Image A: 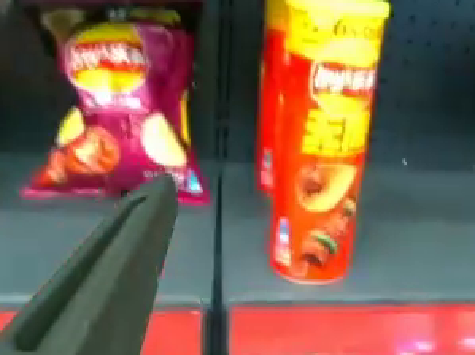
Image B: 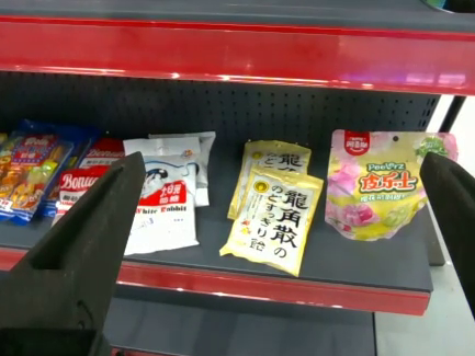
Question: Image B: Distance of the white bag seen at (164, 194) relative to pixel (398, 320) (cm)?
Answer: 85.1 cm.

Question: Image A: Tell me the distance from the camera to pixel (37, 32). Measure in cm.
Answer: 61.6 cm.

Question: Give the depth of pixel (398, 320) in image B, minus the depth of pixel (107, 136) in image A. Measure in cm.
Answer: 54.9 cm.

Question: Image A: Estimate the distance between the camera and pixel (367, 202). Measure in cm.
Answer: 55.9 cm.

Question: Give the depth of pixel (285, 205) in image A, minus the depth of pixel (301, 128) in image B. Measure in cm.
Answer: -34.3 cm.

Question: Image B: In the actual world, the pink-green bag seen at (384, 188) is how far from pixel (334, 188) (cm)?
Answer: 7.4 cm.

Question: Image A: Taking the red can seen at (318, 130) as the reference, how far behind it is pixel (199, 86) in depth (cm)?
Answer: 27.6 cm.

